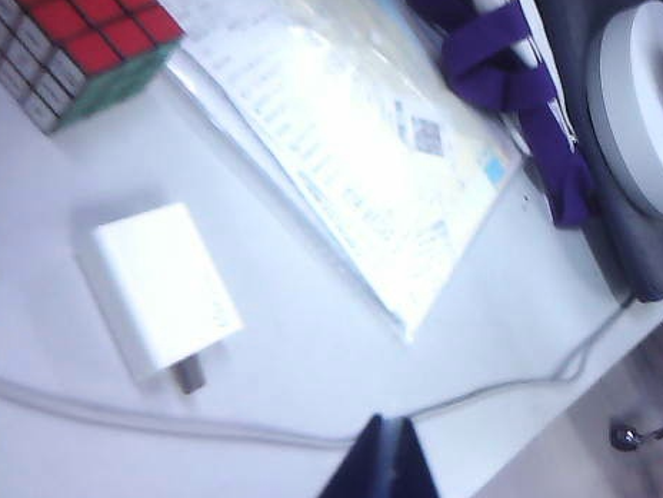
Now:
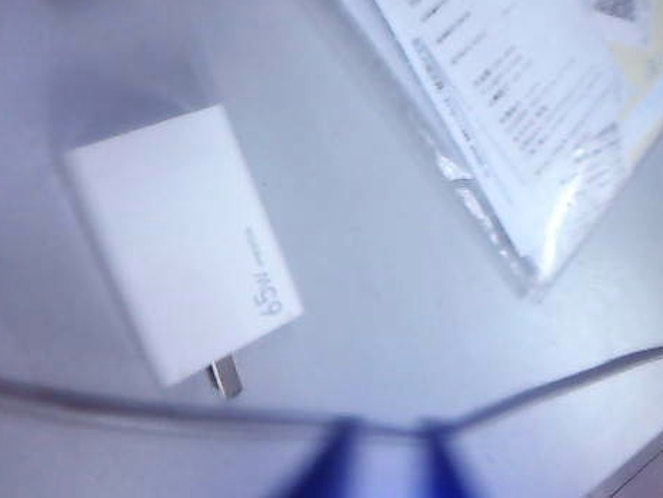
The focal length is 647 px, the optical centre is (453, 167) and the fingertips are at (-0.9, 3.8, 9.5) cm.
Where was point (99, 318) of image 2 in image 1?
[101, 351]
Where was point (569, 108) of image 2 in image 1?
[408, 210]
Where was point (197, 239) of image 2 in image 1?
[174, 279]
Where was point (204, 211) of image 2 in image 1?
[177, 263]
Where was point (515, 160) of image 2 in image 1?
[375, 244]
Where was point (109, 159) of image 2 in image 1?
[119, 230]
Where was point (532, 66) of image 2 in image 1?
[378, 185]
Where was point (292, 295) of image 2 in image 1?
[235, 316]
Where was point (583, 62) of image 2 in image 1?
[413, 182]
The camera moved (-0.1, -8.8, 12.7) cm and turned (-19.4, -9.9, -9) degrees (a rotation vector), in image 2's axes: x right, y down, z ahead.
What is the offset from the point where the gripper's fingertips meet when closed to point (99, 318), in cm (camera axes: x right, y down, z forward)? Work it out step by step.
Same point in image 1: (101, 351)
Lens distortion: small
With the camera's turn undone = (101, 351) rotated by (19.4, 9.9, 9) degrees = (236, 79)
Shift in y = 79 - 318 = -239 px
Pixels from centre = 79 - 167 = -88 px
Depth = (focal length * move down - pixels from centre * move ahead) / shift = (647 * (-8.8) - (-88) * 12.7) / (-239) = (-5693.6 - (-1117.6)) / (-239) = -4576 / (-239) = 19.1 cm
Right of the camera = (x - centre x) * depth / focal length = (99 - 453) * 19.1 / 647 = -10.5 cm
Down from the camera = (y - centre y) * depth / focal length = (318 - 167) * 19.1 / 647 = 4.5 cm
Offset = (right, down, depth) - fingertips = (-10.5, 4.5, 19.1) - (-0.9, 3.8, 9.5) = (-9.6, 0.7, 9.6) cm
Is that point where the fingertips would close? no
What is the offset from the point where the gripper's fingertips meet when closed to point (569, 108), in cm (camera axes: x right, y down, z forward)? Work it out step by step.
Same point in image 1: (408, 210)
Lens distortion: small
With the camera's turn undone = (408, 210) rotated by (19.4, 9.9, 9) degrees = (533, -12)
Shift in y = -12 - 108 = -120 px
Pixels from centre = -12 - 167 = -179 px
Depth = (focal length * move down - pixels from centre * move ahead) / shift = (647 * (-8.8) - (-179) * 12.7) / (-120) = (-5693.6 - (-2273.3)) / (-120) = -3420.3 / (-120) = 28.5 cm
Right of the camera = (x - centre x) * depth / focal length = (569 - 453) * 28.5 / 647 = 5.1 cm
Down from the camera = (y - centre y) * depth / focal length = (108 - 167) * 28.5 / 647 = -2.6 cm
Offset = (right, down, depth) - fingertips = (5.1, -2.6, 28.5) - (-0.9, 3.8, 9.5) = (6.0, -6.4, 19.0) cm
Is that point where the fingertips would close? no
